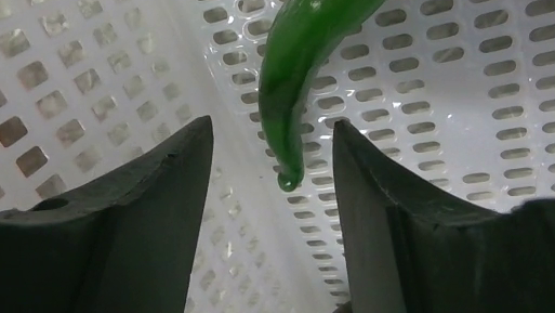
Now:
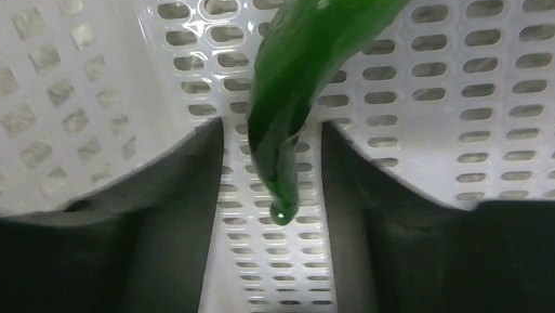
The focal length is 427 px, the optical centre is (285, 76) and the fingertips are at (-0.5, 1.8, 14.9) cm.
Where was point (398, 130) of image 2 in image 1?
[428, 94]
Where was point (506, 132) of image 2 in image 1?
[535, 82]
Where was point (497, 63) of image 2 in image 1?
[507, 15]
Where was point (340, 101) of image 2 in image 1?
[368, 72]
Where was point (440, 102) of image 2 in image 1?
[461, 61]
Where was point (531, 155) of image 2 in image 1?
out of view
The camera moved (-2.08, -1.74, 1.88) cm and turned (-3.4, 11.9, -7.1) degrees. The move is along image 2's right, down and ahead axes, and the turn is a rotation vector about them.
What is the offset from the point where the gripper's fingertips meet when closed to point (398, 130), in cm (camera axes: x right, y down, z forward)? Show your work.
Match in image 1: (428, 94)
Lens distortion: small
Without the rotation = (428, 94) rotated by (3.4, -11.9, 7.1) degrees = (333, 80)
Shift in x = 333 - 398 = -65 px
Pixels from centre = 333 - 285 = 48 px
Depth = (focal length * move right - pixels from centre * move ahead) / shift = (427 * (-2.08) - 48 * 1.88) / (-65) = (-888.16 - 90.24) / (-65) = -978.4 / (-65) = 15.1 cm
Right of the camera = (x - centre x) * depth / focal length = (398 - 285) * 15.1 / 427 = 4.0 cm
Down from the camera = (y - centre y) * depth / focal length = (130 - 76) * 15.1 / 427 = 1.9 cm
Offset = (right, down, depth) - fingertips = (4.0, 1.9, 15.1) - (-0.5, 1.8, 14.9) = (4.5, 0.1, 0.2) cm
Between the fingers? maybe
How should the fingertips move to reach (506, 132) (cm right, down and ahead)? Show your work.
Match in image 1: (535, 82)
Lens distortion: small
Without the rotation = (535, 82) rotated by (3.4, -11.9, 7.1) degrees = (427, 80)
Shift in x = 427 - 506 = -79 px
Pixels from centre = 427 - 285 = 142 px
Depth = (focal length * move right - pixels from centre * move ahead) / shift = (427 * (-2.08) - 142 * 1.88) / (-79) = (-888.16 - 266.96) / (-79) = -1155.12 / (-79) = 14.6 cm
Right of the camera = (x - centre x) * depth / focal length = (506 - 285) * 14.6 / 427 = 7.6 cm
Down from the camera = (y - centre y) * depth / focal length = (132 - 76) * 14.6 / 427 = 1.9 cm
Offset = (right, down, depth) - fingertips = (7.6, 1.9, 14.6) - (-0.5, 1.8, 14.9) = (8.1, 0.1, -0.3) cm
Between the fingers? no
